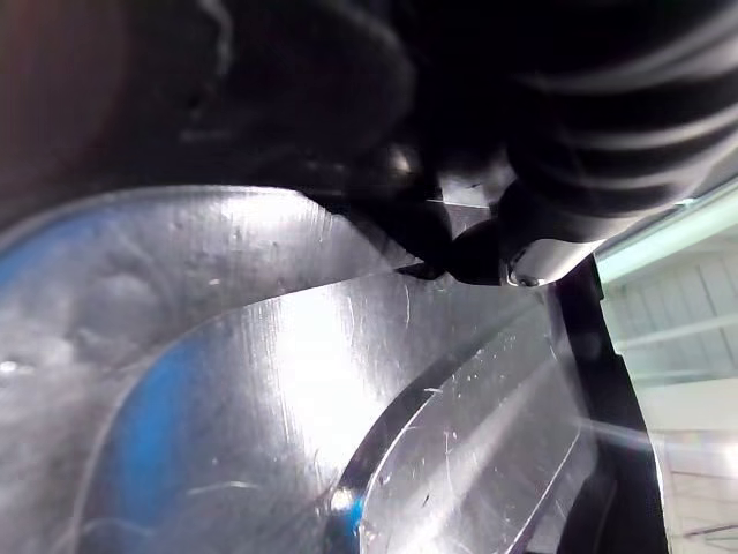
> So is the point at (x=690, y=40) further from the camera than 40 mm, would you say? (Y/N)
Y
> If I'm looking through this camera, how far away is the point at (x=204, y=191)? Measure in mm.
98 mm
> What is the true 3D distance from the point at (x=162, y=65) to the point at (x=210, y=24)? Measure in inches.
0.7 in
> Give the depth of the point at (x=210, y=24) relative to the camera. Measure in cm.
9.2 cm
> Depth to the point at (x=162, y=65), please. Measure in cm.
9.5 cm
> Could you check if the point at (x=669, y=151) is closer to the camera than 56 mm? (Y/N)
N
